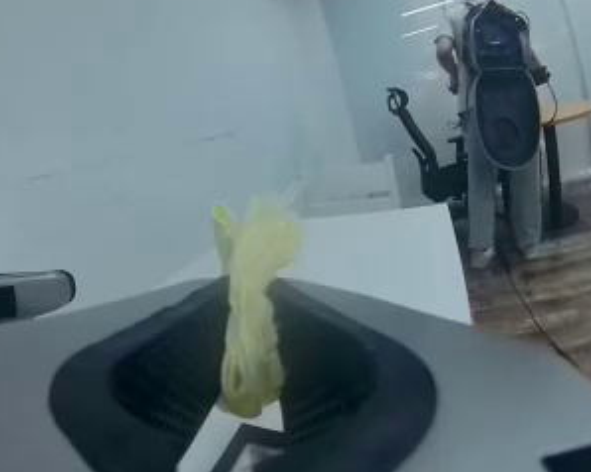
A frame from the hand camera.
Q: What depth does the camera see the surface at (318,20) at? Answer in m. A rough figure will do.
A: 2.16
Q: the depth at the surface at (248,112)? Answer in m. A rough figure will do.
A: 1.44
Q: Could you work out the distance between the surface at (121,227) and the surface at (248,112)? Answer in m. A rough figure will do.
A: 0.93
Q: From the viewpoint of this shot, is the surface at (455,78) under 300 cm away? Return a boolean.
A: true
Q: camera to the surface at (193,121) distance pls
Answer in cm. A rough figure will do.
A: 108
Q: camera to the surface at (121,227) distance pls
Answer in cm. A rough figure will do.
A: 82
